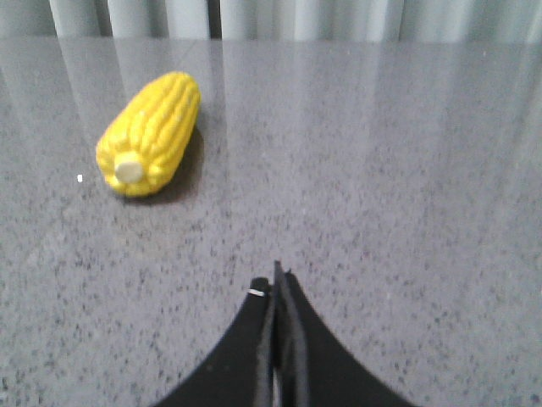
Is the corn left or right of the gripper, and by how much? Probably 7.4 centimetres left.
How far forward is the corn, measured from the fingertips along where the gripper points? 14.7 centimetres in the pointing direction.
